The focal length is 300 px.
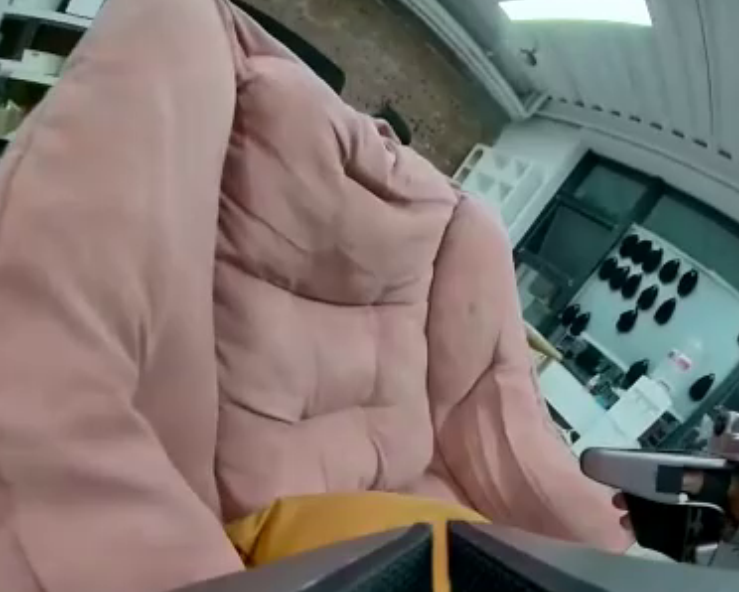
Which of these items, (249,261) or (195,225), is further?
(249,261)

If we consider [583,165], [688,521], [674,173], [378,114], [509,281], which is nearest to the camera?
[688,521]

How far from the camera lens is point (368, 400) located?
0.407 m

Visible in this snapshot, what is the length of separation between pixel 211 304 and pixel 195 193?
3.17 inches

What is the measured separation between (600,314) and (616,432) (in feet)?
4.276

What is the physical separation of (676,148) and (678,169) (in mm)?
210

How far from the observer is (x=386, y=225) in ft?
1.197

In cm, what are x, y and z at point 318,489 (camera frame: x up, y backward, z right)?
(-21.2, -29.6, -6.6)

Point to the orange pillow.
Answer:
[330, 523]

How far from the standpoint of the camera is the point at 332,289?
1.189 feet

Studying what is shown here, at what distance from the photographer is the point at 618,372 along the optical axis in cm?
211.4

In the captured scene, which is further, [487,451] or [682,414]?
[682,414]

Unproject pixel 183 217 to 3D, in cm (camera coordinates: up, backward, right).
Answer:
(4.8, -16.9, -10.5)

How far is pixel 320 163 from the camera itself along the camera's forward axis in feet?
0.942

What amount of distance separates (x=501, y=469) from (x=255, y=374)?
382 millimetres

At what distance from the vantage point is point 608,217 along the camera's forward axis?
260.5 centimetres

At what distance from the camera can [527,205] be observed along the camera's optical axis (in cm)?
310.6

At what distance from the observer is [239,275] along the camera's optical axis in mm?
270
